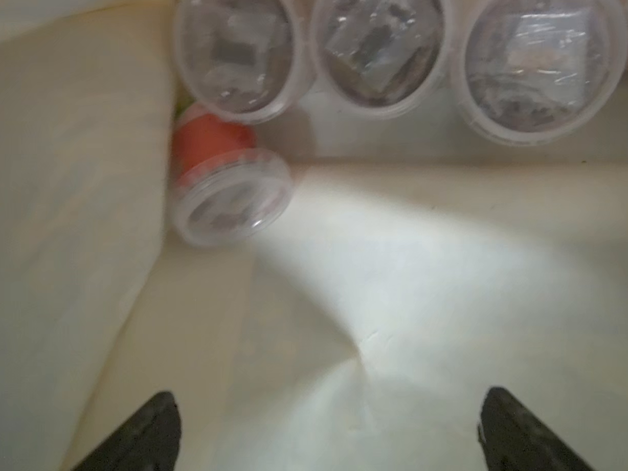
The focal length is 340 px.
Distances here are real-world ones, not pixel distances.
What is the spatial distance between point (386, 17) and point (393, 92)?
0.106ft

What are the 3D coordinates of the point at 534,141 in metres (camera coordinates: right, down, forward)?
(0.101, -0.040, 0.151)

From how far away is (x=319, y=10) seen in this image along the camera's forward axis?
0.159 metres

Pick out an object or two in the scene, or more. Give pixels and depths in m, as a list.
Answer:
- red-labelled jar [228, 185]: 0.183 m

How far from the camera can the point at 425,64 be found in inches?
6.09

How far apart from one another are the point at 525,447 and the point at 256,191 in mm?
158

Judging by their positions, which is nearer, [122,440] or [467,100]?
[122,440]

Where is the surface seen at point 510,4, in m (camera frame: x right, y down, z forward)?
(0.087, -0.095, 0.142)

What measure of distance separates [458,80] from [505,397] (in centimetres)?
12.6

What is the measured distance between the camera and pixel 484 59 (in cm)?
14.9

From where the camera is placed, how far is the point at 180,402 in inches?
7.42

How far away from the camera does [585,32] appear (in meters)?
0.137

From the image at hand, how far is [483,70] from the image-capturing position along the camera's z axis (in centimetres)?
15.0

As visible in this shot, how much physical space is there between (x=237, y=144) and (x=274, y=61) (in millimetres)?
45

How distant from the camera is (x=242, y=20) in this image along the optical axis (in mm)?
168

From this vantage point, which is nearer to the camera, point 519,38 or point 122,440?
point 122,440

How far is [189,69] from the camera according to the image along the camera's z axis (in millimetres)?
172
